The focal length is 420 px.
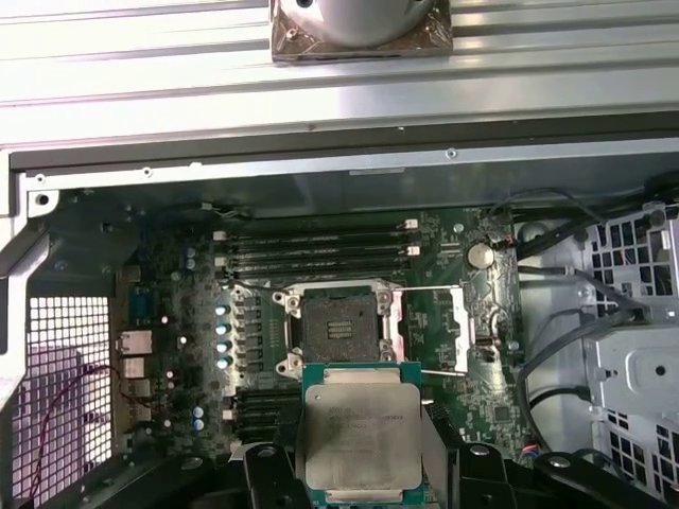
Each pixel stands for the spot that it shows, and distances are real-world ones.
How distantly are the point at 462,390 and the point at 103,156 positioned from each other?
286 millimetres

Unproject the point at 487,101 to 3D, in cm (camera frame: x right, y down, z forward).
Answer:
(13.0, -13.7, 36.2)

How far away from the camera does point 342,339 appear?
32.7cm

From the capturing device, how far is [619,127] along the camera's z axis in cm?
18.7

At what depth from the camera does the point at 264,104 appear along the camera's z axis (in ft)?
1.217

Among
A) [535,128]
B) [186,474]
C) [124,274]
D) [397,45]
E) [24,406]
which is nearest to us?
[186,474]

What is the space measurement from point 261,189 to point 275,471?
0.646 ft

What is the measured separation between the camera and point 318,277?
1.095ft

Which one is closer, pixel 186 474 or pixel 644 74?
pixel 186 474

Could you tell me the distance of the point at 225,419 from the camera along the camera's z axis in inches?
12.21

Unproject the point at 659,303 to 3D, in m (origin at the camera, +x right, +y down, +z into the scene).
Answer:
(0.205, 0.028, 0.265)

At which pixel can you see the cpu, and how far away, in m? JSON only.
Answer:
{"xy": [361, 441], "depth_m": 0.155}

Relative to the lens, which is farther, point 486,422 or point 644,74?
point 644,74

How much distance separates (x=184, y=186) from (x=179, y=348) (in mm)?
144

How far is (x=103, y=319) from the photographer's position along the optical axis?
0.293m

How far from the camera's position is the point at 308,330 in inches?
12.93

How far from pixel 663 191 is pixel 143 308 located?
379 millimetres

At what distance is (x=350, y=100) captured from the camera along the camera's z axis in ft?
1.208
